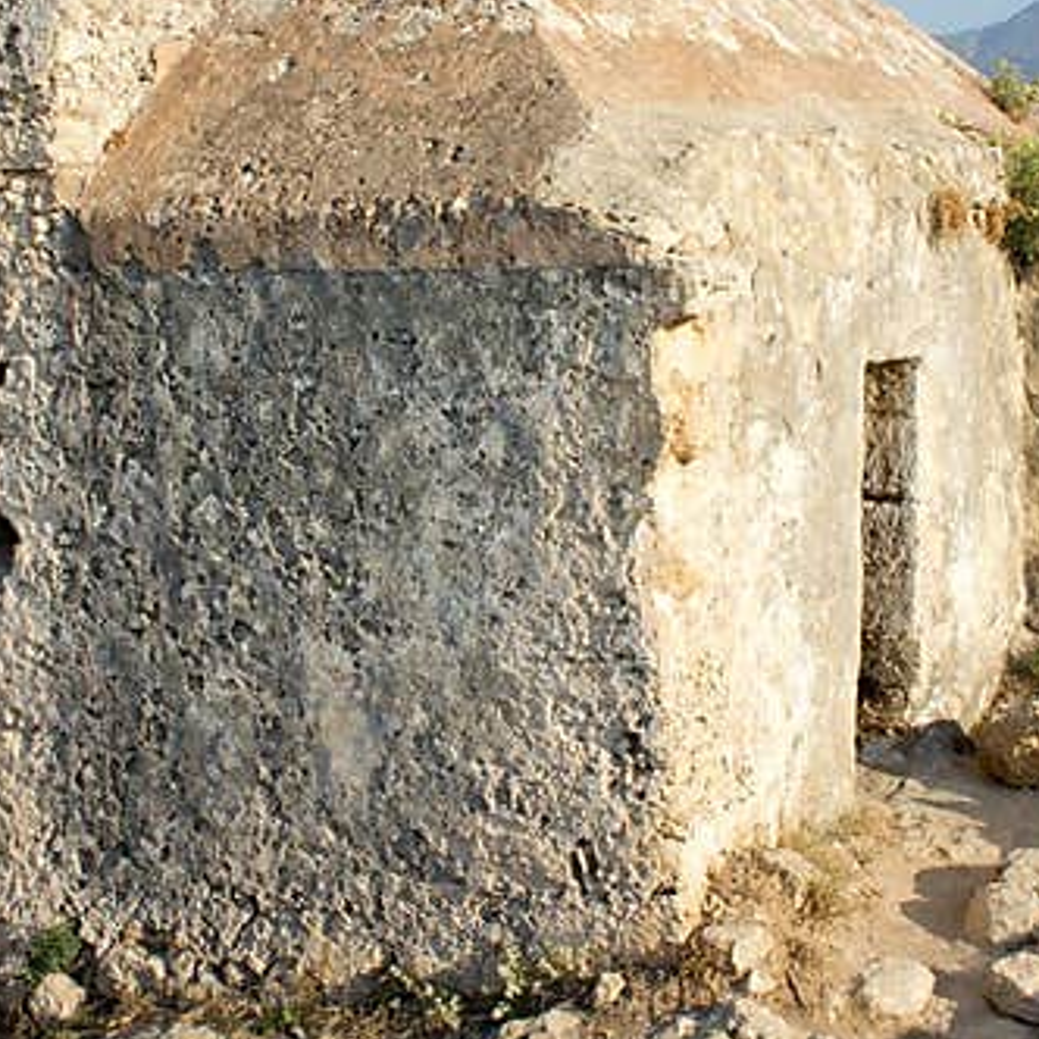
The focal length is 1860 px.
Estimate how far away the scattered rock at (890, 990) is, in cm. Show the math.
Edges: (852, 991), (935, 991)
Actual size ≈ 24.3 cm
Size in pixels = 935 − 852 = 83 px
Depth = focal length × actual size / size in pixels = 1860 × 24.3 / 83 = 544.6 cm
